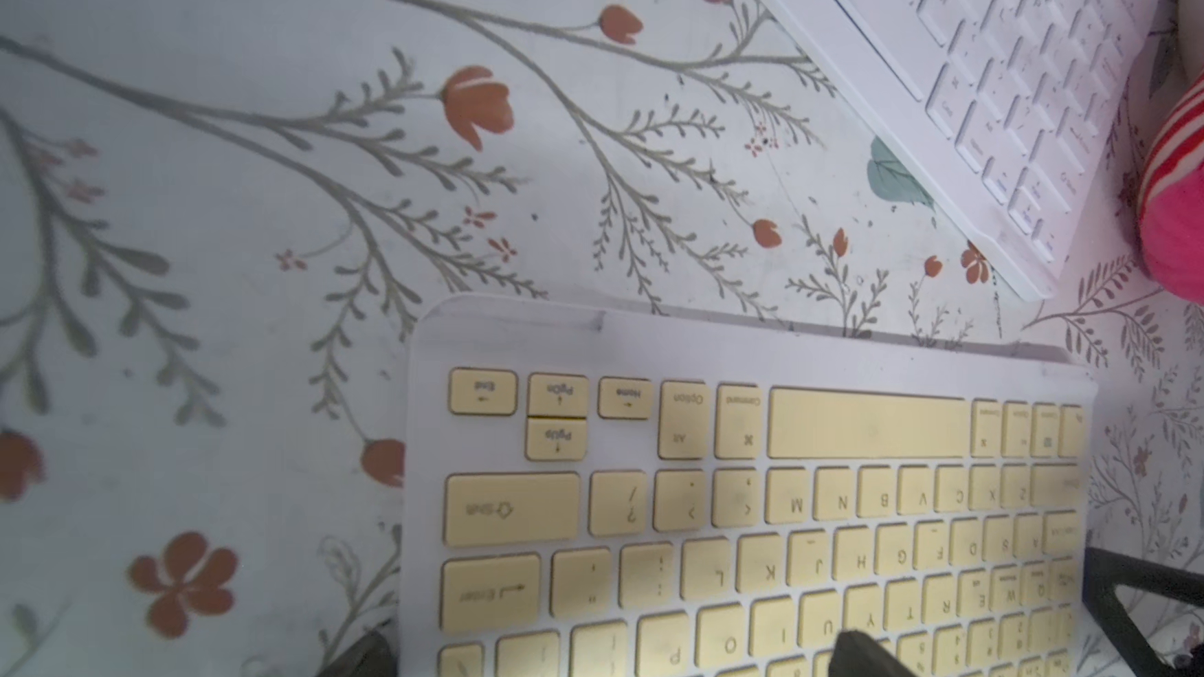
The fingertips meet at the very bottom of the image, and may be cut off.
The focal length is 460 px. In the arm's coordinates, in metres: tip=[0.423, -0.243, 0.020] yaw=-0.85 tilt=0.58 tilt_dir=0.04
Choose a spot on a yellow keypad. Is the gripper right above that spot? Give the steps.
Yellow keypad: pixel (750, 515)
Where the gripper would land: (615, 637)
Gap right in the picture ≈ 0.038 m
Gap up in the picture ≈ 0.021 m
Picture right, in the arm's axes = (cos(yaw), sin(yaw)) = (cos(-0.85), sin(-0.85)) = (0.660, -0.751)
Picture up, in the arm's axes = (-sin(yaw), cos(yaw)) = (0.751, 0.660)
Move = gap right × picture right + gap up × picture up = 0.038 × (0.660, -0.751) + 0.021 × (0.751, 0.660) = (0.041, -0.015) m
New position = tip + move = (0.423, -0.243) + (0.041, -0.015) = (0.464, -0.258) m
Length of the move = √(0.041² + (-0.015)²) = 0.044 m
Lined up (within 0.02 m)? 0.044 ≥ 0.02, so no
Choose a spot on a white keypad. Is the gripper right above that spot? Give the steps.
White keypad: pixel (1001, 95)
Where the gripper would land: (615, 637)
Gap right in the picture ≈ 0.138 m
Gap up in the picture ≈ 0.141 m
Picture right, in the arm's axes = (cos(yaw), sin(yaw)) = (cos(-0.85), sin(-0.85)) = (0.660, -0.751)
Picture up, in the arm's axes = (-sin(yaw), cos(yaw)) = (0.751, 0.660)
Move = gap right × picture right + gap up × picture up = 0.138 × (0.660, -0.751) + 0.141 × (0.751, 0.660) = (0.197, -0.011) m
New position = tip + move = (0.423, -0.243) + (0.197, -0.011) = (0.620, -0.254) m
Length of the move = √(0.197² + (-0.011)²) = 0.197 m
Lined up (within 0.02 m)? 0.197 ≥ 0.02, so no
